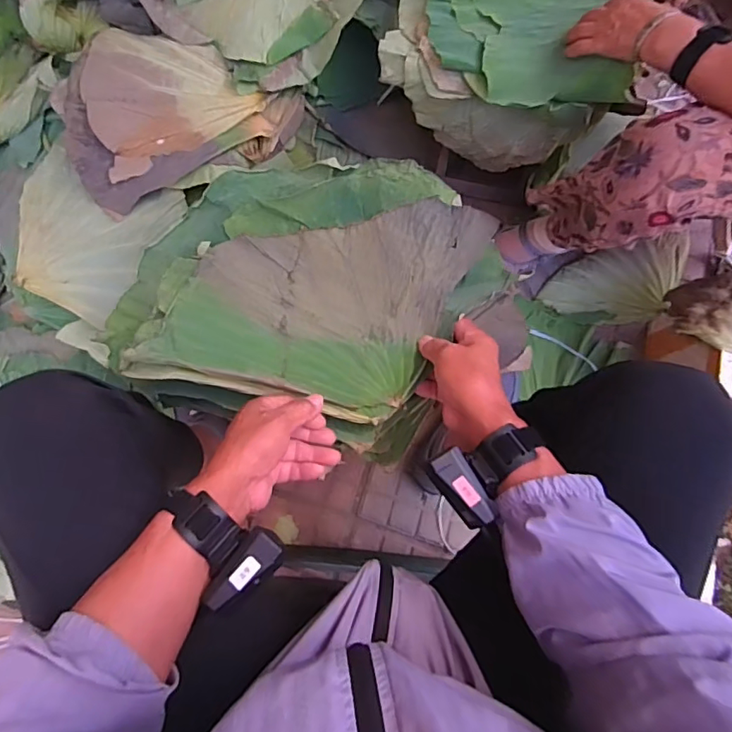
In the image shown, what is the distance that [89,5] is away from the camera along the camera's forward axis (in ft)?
2.91

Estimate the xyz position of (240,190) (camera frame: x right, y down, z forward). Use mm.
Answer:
(-168, -237, 656)

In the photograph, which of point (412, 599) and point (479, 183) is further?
point (479, 183)

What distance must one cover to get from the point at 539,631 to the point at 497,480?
114mm

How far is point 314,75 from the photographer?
34.46 inches

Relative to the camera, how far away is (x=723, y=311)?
82.3 centimetres

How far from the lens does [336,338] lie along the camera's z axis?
62.1cm

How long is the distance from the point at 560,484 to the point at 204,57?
87.4 cm

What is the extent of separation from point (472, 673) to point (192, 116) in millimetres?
853

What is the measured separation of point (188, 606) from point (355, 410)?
24.7 cm

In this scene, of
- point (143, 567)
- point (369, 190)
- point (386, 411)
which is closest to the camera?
point (143, 567)

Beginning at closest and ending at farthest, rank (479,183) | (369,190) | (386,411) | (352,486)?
(386,411) < (369,190) < (352,486) < (479,183)

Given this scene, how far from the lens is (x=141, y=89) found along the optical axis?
81.2cm

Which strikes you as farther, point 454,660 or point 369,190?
point 369,190

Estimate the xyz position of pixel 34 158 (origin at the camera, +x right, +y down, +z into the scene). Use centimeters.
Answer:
(-61.0, -38.3, 86.3)

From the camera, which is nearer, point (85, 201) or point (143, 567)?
point (143, 567)

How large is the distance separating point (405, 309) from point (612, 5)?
1.637ft

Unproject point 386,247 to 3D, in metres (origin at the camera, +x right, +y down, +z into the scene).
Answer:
(0.022, -0.155, 0.656)

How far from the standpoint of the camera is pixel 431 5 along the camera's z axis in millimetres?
784

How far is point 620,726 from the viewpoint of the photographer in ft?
1.14

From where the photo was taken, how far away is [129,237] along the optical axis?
840 millimetres

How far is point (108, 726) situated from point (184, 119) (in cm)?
81.7

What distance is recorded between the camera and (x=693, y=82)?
0.61 m
